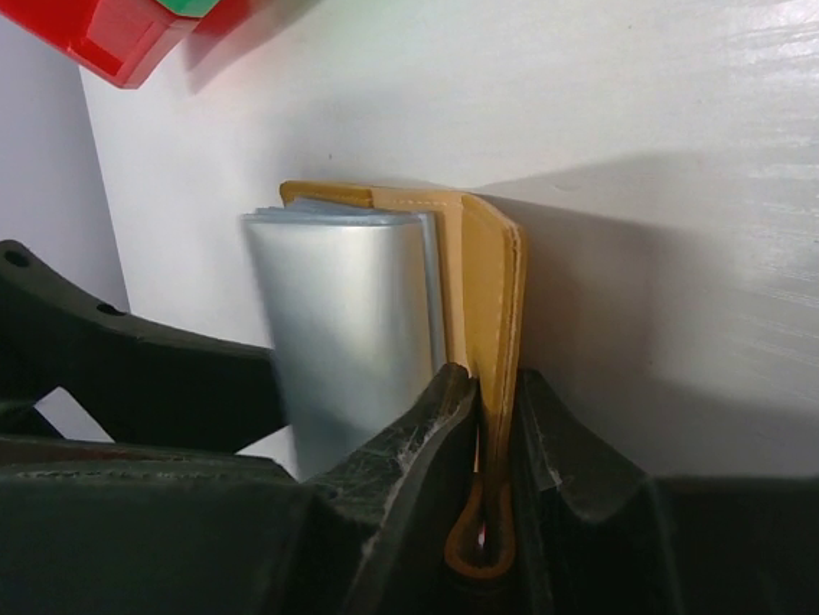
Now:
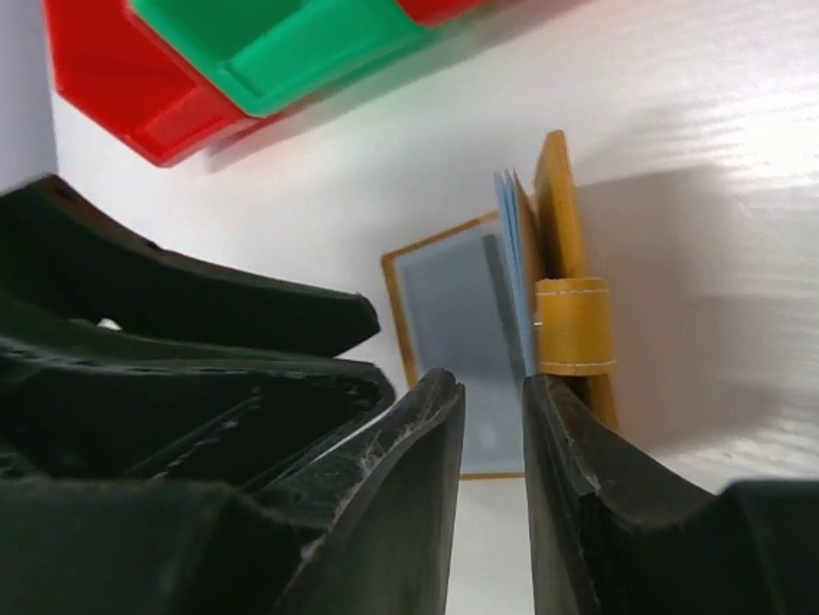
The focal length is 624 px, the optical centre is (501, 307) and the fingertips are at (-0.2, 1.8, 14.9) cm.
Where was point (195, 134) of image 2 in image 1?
[138, 44]
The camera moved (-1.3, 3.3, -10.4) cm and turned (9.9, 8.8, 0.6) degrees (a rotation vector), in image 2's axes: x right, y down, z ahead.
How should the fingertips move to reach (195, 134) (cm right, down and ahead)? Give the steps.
Match in image 1: (138, 44)
Lens distortion: small
Without the rotation = (138, 44) rotated by (-9.9, -8.8, -0.6) degrees = (21, 147)
Disparity in x = 21 - 195 = -174 px
Pixels from centre = 21 - 501 = -480 px
Depth = (focal length * move right - pixels from centre * move ahead) / disparity = (624 * (-1.3) - (-480) * (-10.4)) / (-174) = (-811.2 - 4992) / (-174) = -5803.2 / (-174) = 33.4 cm
Right of the camera ~ -16.5 cm
Down from the camera ~ -9.3 cm
Offset = (right, down, depth) - fingertips = (-16.5, -9.3, 33.4) - (-0.2, 1.8, 14.9) = (-16.3, -11.1, 18.5) cm
Between the fingers? no
